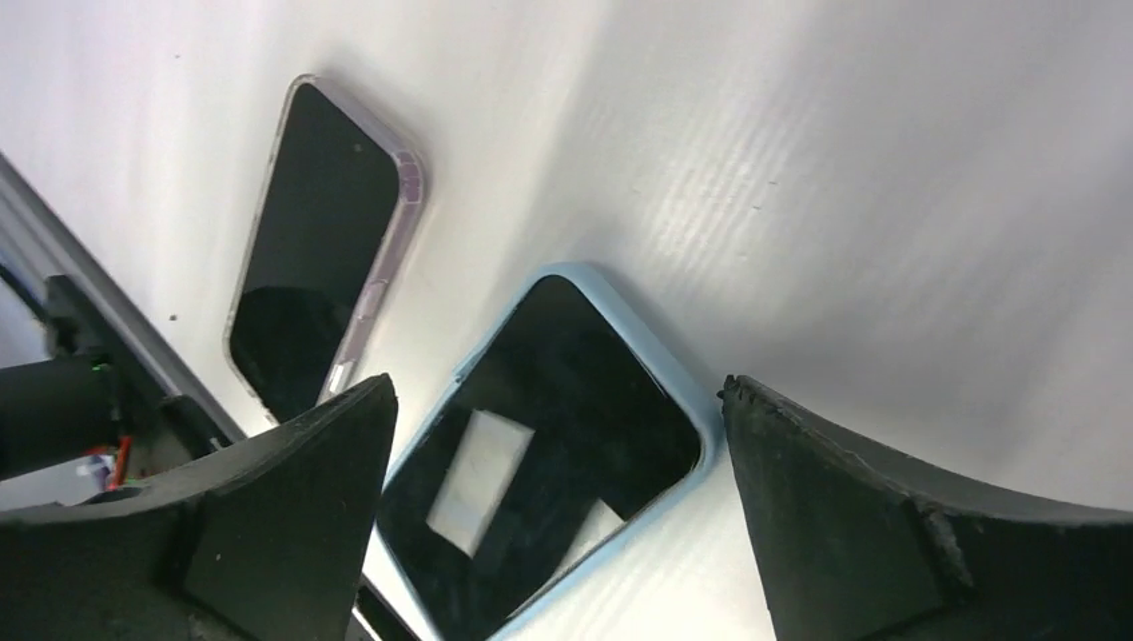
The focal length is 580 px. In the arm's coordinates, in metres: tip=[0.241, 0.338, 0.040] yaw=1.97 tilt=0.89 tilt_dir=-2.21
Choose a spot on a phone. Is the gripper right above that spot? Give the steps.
Phone: at (564, 444)
Going straight down, the gripper lands at: (597, 370)
Offset right in the image ~ -0.012 m
Offset up in the image ~ -0.025 m
Image right, in the arm's axes = (cos(yaw), sin(yaw)) = (cos(1.97), sin(1.97)) = (-0.389, 0.921)
Image up, in the arm's axes = (-sin(yaw), cos(yaw)) = (-0.921, -0.389)
Move = offset right * image right + offset up * image up = -0.012 * (-0.389, 0.921) + (-0.025) * (-0.921, -0.389) = (0.028, -0.001) m
New position = tip + move = (0.241, 0.338) + (0.028, -0.001) = (0.269, 0.337) m
Distance to move = sqrt(0.028**2 + (-0.001)**2) = 0.028 m
Lined up (within 0.02 m)? 0.028 >= 0.02, so no
